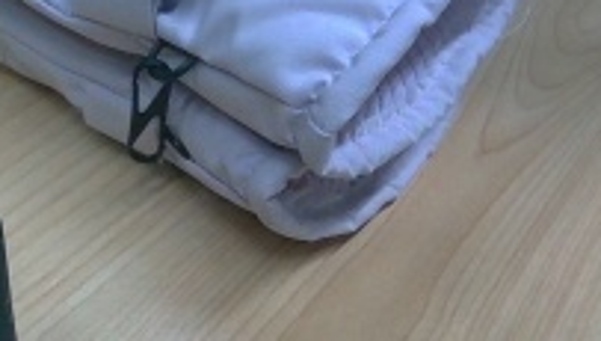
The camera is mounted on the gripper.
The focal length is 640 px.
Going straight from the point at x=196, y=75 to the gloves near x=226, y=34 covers 0.014 m.
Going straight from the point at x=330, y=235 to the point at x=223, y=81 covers 0.048 m.
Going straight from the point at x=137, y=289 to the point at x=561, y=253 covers 0.110 m.
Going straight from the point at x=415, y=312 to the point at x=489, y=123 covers 0.086 m.
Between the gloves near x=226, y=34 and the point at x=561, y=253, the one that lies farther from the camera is the point at x=561, y=253.
